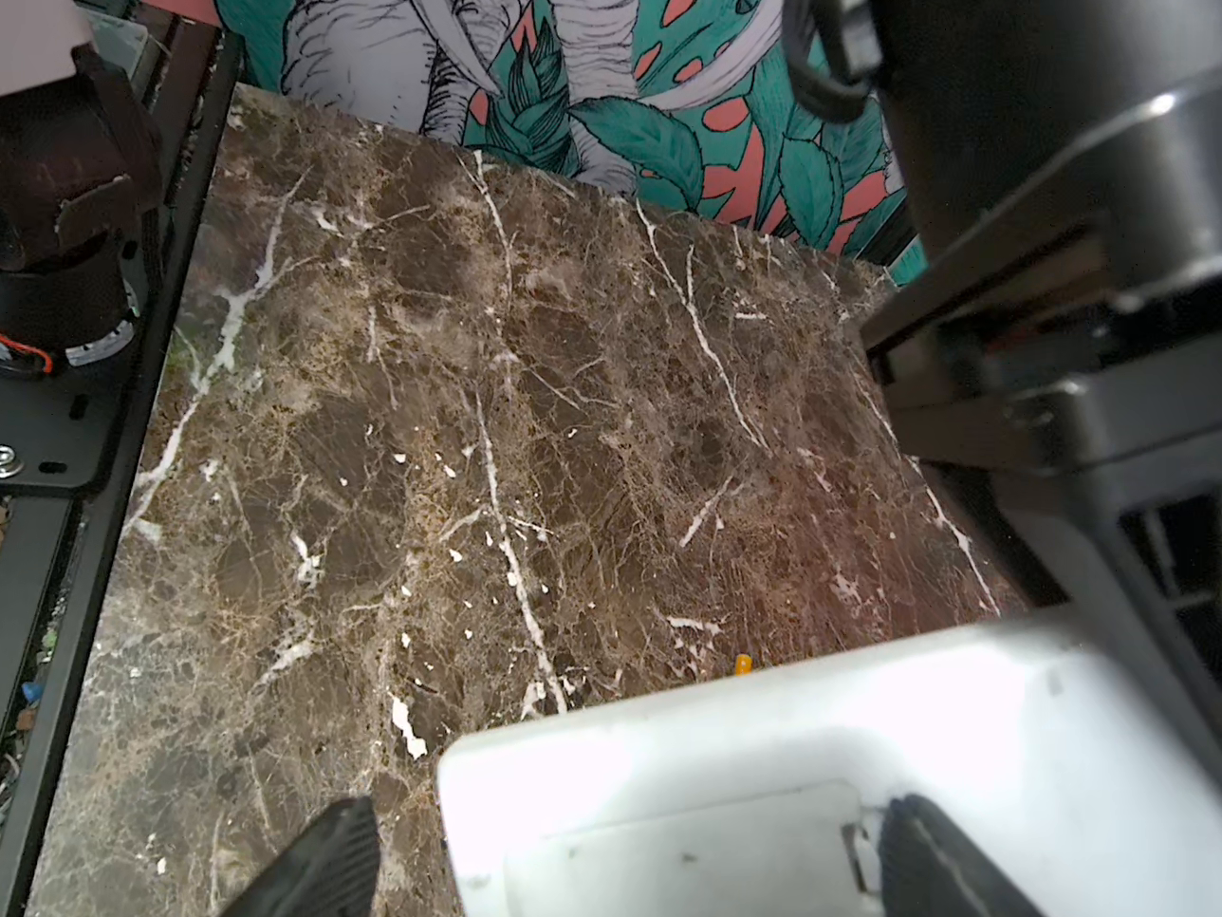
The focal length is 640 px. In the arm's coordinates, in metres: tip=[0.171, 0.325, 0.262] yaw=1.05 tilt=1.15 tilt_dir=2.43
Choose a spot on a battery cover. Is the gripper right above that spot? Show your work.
Battery cover: at (690, 895)
Going straight down, the gripper lands at: (585, 845)
Offset right in the picture ≈ 0.017 m
Offset up in the picture ≈ -0.007 m
Picture right, in the arm's axes = (cos(yaw), sin(yaw)) = (cos(1.05), sin(1.05)) = (0.498, 0.867)
Picture up, in the arm's axes = (-sin(yaw), cos(yaw)) = (-0.867, 0.498)
Move = offset right × picture right + offset up × picture up = 0.017 × (0.498, 0.867) + (-0.007) × (-0.867, 0.498) = (0.015, 0.011) m
New position = tip + move = (0.171, 0.325) + (0.015, 0.011) = (0.186, 0.336) m
Distance to move = √(0.015² + 0.011²) = 0.019 m
Lined up (within 0.02 m)? 0.019 < 0.02, so yes
